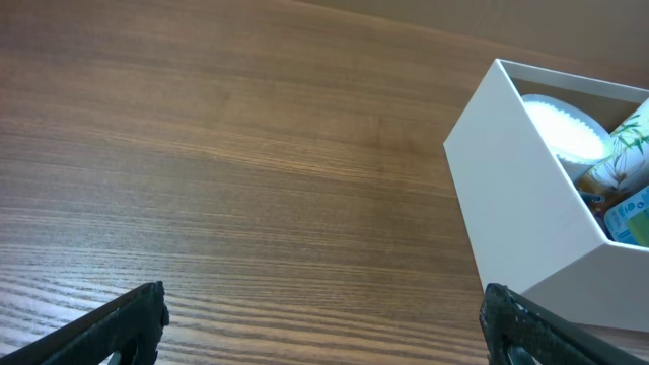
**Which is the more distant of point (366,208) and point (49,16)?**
point (49,16)

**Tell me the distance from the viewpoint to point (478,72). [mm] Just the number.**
490

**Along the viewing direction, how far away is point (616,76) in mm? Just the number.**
577

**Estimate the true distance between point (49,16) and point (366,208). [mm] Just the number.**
436

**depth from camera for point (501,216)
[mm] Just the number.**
239

